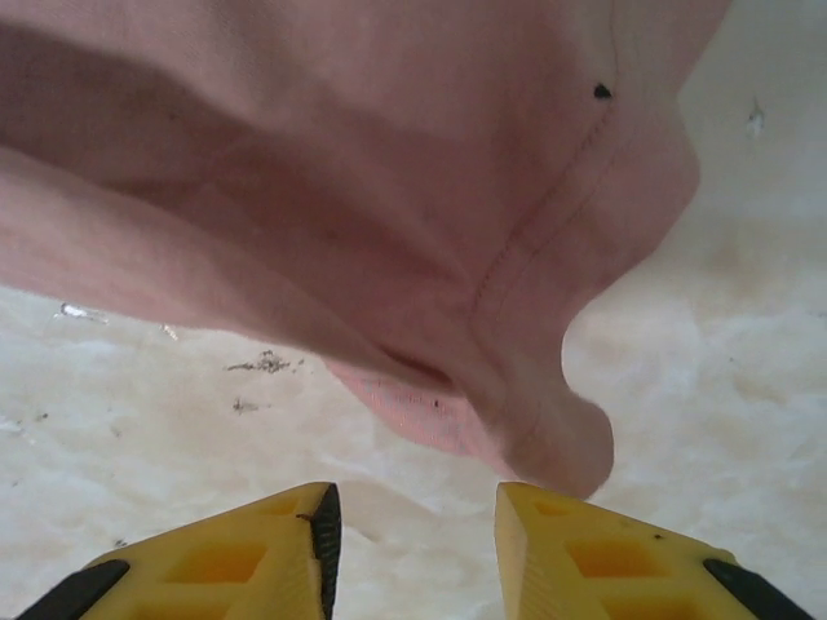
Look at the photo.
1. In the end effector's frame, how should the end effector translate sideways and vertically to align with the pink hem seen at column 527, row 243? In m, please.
You'd move 0.025m to the right and 0.037m up.
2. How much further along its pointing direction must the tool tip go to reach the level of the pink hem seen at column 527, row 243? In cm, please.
4.2cm.
